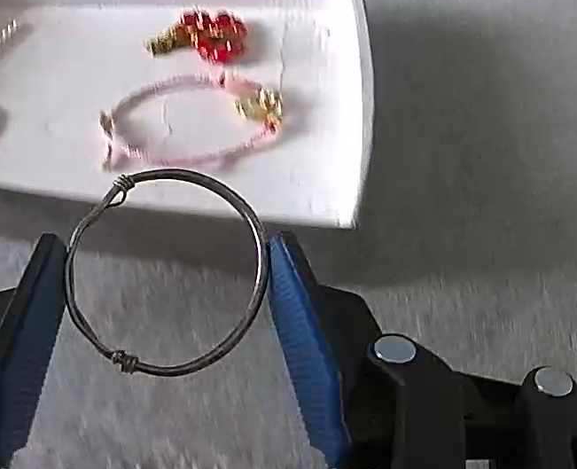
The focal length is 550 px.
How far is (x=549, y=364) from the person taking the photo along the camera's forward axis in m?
0.188

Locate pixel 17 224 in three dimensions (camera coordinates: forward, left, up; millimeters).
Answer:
(198, 106, 1)

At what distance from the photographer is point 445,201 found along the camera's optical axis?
23.3cm

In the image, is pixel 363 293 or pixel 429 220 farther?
pixel 429 220

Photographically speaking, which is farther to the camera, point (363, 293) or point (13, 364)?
point (363, 293)

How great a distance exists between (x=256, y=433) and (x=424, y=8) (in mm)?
279

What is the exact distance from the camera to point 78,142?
242 mm

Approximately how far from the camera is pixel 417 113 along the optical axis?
0.266m

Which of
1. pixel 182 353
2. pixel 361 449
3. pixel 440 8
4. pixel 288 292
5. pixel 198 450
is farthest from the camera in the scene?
pixel 440 8

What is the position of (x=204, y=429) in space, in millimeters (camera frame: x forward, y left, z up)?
(171, 24, -65)

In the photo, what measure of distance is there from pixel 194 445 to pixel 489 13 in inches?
12.24

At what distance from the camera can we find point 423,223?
22.6 cm

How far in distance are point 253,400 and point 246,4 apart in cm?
23.3

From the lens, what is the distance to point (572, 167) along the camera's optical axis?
0.246m

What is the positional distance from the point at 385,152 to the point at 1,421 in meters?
0.210

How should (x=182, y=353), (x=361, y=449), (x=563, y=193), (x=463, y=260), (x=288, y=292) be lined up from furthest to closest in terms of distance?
1. (x=563, y=193)
2. (x=463, y=260)
3. (x=182, y=353)
4. (x=288, y=292)
5. (x=361, y=449)

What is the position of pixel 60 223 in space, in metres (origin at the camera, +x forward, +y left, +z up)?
(0.192, 0.085, 0.002)

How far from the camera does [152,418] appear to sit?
0.172 meters

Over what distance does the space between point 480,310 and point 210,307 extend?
103 mm

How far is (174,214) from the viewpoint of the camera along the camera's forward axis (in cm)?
17.9

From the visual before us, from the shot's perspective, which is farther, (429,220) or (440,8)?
(440,8)

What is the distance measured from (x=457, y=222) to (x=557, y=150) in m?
0.078

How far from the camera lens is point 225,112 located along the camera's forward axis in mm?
257
